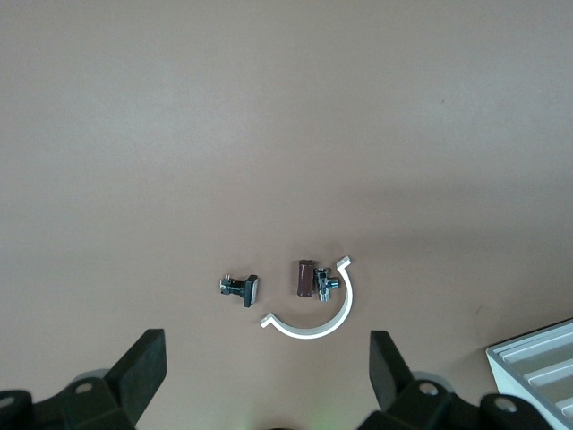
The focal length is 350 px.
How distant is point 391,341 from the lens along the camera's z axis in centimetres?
13.5

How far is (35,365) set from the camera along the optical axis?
660mm

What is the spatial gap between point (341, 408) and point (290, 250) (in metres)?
0.339

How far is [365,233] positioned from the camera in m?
0.612

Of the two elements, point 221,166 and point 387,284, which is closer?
point 221,166

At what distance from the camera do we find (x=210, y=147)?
0.583 m

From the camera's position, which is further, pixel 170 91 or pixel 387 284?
pixel 387 284

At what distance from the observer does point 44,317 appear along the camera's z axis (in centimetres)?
64.1

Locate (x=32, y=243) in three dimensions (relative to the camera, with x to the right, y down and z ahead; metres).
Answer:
(-0.458, 0.044, 0.613)

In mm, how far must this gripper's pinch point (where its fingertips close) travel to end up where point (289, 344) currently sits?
519

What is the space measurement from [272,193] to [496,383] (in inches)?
22.50

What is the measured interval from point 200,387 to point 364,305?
35.5 centimetres

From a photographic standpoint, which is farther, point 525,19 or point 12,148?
point 12,148

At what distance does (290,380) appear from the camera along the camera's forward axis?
0.668 meters

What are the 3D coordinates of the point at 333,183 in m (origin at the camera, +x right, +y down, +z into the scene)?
(0.076, -0.061, 0.595)

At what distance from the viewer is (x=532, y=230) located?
613mm

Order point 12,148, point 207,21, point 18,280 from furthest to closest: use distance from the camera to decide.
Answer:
point 18,280, point 12,148, point 207,21

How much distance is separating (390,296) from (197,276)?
35.4cm

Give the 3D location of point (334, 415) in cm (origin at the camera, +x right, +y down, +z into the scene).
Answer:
(8.9, 38.9, 68.4)

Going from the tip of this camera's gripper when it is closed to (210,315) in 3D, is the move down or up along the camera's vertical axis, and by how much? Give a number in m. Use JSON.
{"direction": "down", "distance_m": 0.117}

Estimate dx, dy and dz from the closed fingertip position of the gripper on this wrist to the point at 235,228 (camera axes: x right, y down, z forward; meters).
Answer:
(-0.083, -0.045, 0.445)

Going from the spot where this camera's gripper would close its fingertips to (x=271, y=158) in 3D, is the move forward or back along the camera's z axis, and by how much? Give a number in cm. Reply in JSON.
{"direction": "forward", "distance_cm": 42.2}

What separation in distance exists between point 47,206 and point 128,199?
143 mm

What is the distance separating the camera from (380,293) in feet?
2.081

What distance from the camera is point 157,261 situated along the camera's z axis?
62.1cm

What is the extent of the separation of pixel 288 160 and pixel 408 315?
1.184 ft

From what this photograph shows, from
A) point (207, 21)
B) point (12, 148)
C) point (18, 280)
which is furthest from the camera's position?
point (18, 280)
